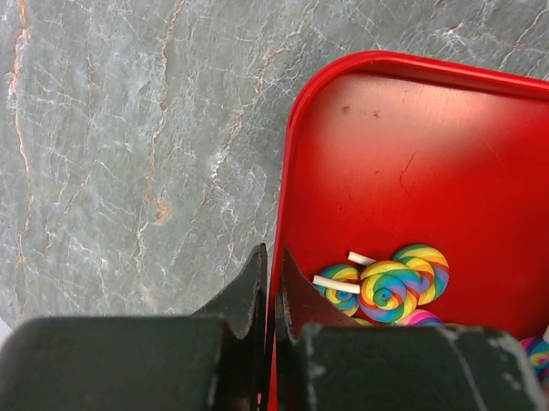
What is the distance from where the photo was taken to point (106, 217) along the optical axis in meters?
0.266

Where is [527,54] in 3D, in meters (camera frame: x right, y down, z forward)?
(0.103, -0.062, 0.144)

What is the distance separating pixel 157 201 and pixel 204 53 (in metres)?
0.102

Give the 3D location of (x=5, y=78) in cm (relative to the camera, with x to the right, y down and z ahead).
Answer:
(-19.8, -9.3, 26.1)

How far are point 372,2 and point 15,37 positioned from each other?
0.240 metres

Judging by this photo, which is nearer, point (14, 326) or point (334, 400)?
point (334, 400)

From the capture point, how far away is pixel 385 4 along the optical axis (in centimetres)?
15.7

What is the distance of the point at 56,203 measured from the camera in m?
0.282

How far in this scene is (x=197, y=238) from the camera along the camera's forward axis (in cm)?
23.9

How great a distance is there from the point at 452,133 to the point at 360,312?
8.7cm

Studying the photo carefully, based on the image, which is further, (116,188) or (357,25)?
(116,188)

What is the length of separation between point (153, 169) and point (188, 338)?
0.217m

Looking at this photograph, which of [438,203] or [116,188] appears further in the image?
[116,188]

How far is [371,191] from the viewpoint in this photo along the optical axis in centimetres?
14.6

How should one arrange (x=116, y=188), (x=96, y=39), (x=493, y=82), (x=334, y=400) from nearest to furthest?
(x=334, y=400) → (x=493, y=82) → (x=96, y=39) → (x=116, y=188)

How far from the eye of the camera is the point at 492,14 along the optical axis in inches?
5.68

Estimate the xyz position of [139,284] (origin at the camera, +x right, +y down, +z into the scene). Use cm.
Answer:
(-10.4, 6.1, 27.4)

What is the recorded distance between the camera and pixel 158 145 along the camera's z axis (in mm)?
227

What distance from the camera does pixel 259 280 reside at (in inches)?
4.00

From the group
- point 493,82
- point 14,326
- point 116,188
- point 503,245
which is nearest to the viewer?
point 493,82

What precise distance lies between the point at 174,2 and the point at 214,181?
101 millimetres

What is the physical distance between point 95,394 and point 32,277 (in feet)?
1.203

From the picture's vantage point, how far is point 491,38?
5.77 inches
